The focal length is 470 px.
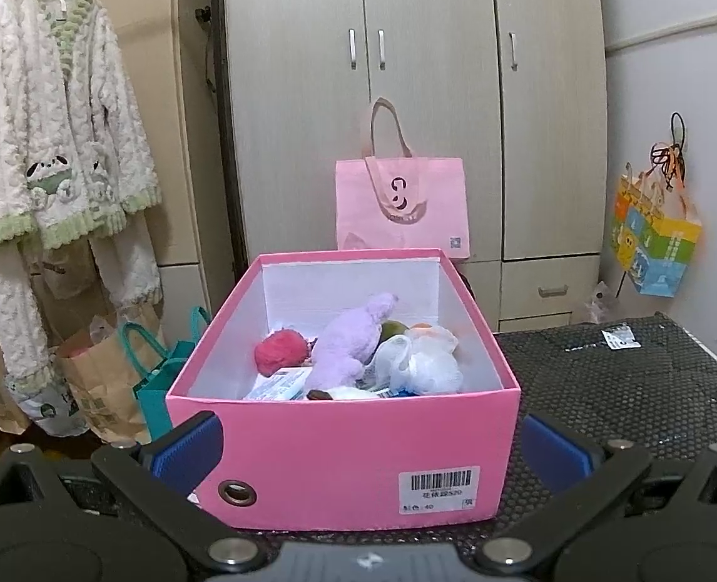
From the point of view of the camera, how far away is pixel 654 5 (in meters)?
0.840

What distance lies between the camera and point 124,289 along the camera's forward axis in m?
1.220

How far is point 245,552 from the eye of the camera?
0.059 metres

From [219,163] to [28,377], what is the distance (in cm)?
89.6

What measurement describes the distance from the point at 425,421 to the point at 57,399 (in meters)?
1.232

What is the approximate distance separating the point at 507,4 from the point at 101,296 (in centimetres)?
145.2

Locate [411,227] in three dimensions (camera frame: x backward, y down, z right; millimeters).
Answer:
(-1091, -149, 124)

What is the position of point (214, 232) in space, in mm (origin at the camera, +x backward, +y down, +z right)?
(-1404, -185, -449)

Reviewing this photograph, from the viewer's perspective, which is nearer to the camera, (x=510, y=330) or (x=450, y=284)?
(x=450, y=284)

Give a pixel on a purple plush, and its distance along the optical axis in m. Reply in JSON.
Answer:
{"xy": [352, 340], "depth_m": 0.391}

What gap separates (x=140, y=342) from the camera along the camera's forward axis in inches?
45.25

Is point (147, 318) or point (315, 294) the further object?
point (147, 318)

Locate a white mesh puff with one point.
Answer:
(421, 365)

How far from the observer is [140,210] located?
3.963 ft

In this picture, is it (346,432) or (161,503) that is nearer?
(161,503)

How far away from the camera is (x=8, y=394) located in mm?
1088

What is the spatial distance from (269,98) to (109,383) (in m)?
0.821

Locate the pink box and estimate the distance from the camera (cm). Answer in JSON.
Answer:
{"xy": [343, 452], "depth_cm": 25.2}

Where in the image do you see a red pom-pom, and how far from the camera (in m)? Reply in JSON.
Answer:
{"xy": [281, 352], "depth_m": 0.452}

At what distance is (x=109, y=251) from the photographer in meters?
1.166

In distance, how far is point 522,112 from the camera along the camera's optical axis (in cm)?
114.5
